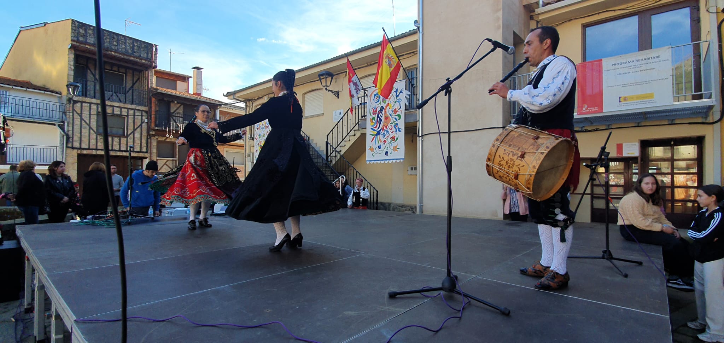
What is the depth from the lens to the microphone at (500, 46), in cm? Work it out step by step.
Edges: (484, 39), (515, 50)
Actual size across the line of sight ≈ 22.9 cm
Size in the image = √((515 - 484)² + (50 - 39)²) = 33 px
Focal length ≈ 340 px
Depth = focal length · actual size / size in the image = 340 · 22.9 / 33 = 235.9 cm
